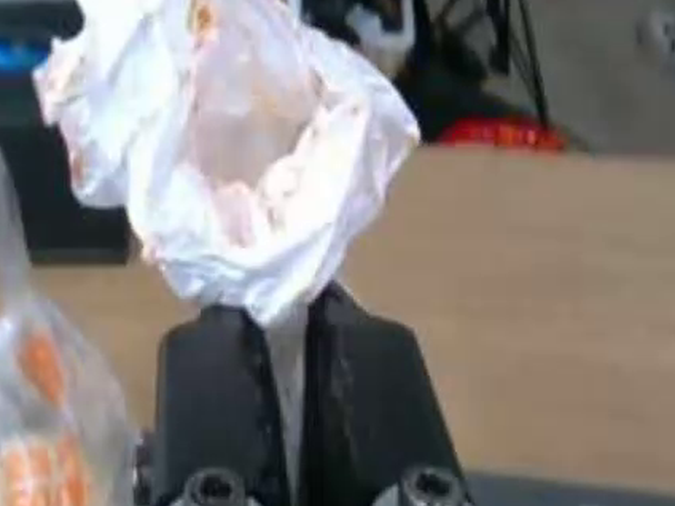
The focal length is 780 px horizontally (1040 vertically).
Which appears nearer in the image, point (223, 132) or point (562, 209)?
point (223, 132)

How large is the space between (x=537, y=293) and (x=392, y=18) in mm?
1597

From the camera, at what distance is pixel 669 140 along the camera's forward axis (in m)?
2.19

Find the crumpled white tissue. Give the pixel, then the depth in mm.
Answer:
[225, 144], 125 mm

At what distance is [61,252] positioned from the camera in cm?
51.1

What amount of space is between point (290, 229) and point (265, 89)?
0.71 inches

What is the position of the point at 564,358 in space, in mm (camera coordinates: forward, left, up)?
(508, -136, -50)

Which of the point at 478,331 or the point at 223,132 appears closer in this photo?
the point at 223,132

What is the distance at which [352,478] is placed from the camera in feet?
0.32

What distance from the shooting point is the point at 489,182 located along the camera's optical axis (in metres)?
0.62

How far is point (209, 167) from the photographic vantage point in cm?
12.5

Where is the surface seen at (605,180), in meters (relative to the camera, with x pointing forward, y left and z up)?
(0.635, -0.198, 0.039)

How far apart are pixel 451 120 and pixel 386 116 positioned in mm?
1745

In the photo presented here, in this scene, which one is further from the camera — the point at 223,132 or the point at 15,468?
the point at 15,468

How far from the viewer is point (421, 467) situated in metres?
0.10

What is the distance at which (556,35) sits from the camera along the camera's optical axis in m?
2.50

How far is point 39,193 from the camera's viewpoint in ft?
1.61

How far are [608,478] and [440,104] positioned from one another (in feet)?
4.88
